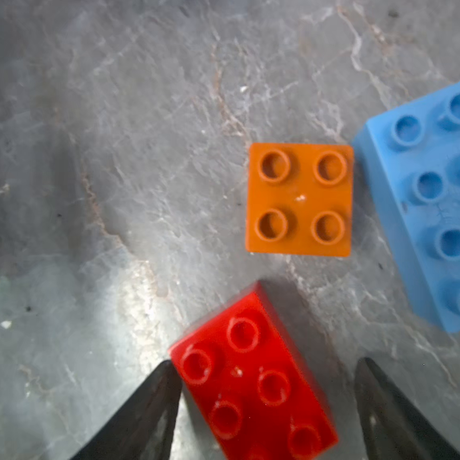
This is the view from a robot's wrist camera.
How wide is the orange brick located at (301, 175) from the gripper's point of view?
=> ~3.1 cm
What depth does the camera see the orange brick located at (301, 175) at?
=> ~8.2 cm
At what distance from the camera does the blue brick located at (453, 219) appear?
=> ~7.9 cm
